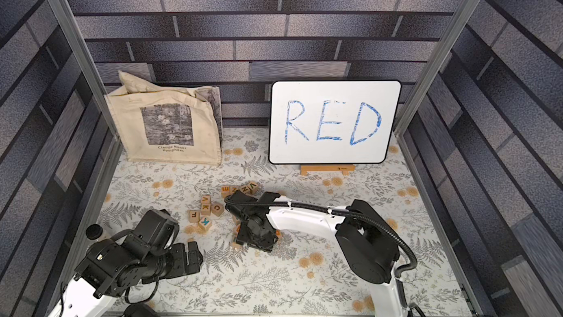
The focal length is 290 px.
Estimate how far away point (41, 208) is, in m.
0.809
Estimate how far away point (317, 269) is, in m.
0.872
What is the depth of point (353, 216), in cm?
55.8
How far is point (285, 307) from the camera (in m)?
0.806
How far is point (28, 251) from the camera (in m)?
0.762
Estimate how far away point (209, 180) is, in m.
1.074
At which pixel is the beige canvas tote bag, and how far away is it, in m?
(174, 125), 1.022 m
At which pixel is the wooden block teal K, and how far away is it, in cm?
(204, 223), 93.2 cm
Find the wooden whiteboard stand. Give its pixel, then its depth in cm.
(304, 169), 106.8 cm
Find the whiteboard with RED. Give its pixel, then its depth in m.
(312, 122), 0.983 m
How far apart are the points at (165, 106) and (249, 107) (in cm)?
36.4
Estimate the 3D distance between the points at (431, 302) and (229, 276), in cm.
56.5
